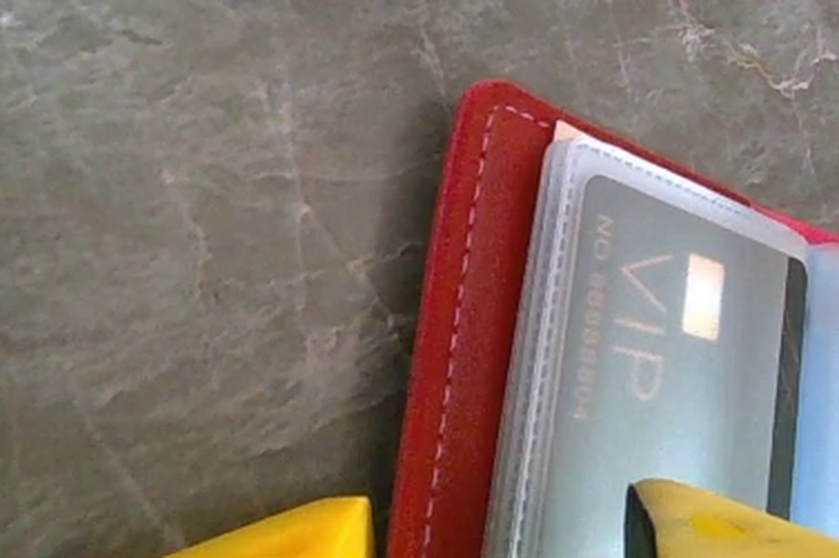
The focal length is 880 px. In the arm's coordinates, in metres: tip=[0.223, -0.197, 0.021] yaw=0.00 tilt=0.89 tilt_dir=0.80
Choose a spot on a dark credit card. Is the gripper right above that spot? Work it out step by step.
Dark credit card: at (657, 363)
Where the gripper would land: (504, 527)
Gap right in the image ~ 0.024 m
Gap up in the image ~ 0.016 m
Image right, in the arm's axes = (cos(yaw), sin(yaw)) = (cos(0.00), sin(0.00)) = (1.000, 0.000)
Image up, in the arm's axes = (-sin(yaw), cos(yaw)) = (0.000, 1.000)
Move = gap right * image right + gap up * image up = 0.024 * (1.000, 0.000) + 0.016 * (0.000, 1.000) = (0.024, 0.016) m
New position = tip + move = (0.223, -0.197) + (0.024, 0.016) = (0.247, -0.181) m
Length of the move = sqrt(0.024**2 + 0.016**2) = 0.029 m
Lined up (within 0.02 m)? 0.029 >= 0.02, so no
